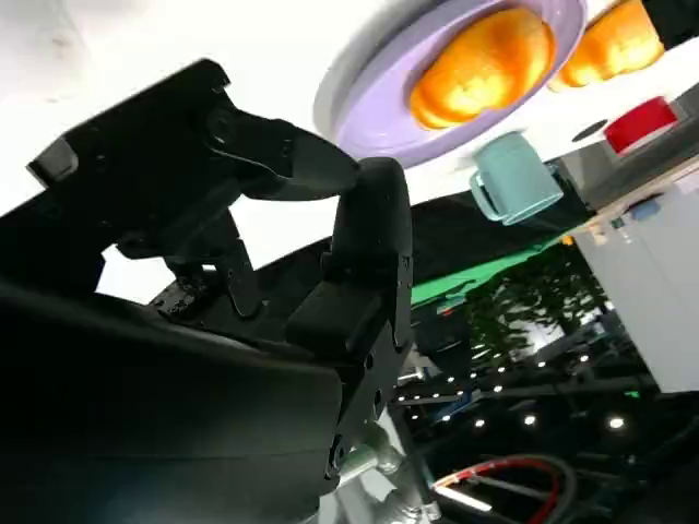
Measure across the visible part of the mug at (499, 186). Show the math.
True size ~ 8.8 cm
Edge pixels: (476, 200), (541, 161)
Size in pixels = sqrt((541 - 476)**2 + (200 - 161)**2) = 76 px
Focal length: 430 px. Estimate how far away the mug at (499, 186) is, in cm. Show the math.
Distance = focal length * true size / size in pixels = 430 * 8.8 / 76 = 49.8 cm
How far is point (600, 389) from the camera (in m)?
4.35
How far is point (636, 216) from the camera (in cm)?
209.7
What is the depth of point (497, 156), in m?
0.52
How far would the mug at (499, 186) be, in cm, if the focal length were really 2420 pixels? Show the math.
Distance = focal length * true size / size in pixels = 2420 * 8.8 / 76 = 280.2 cm
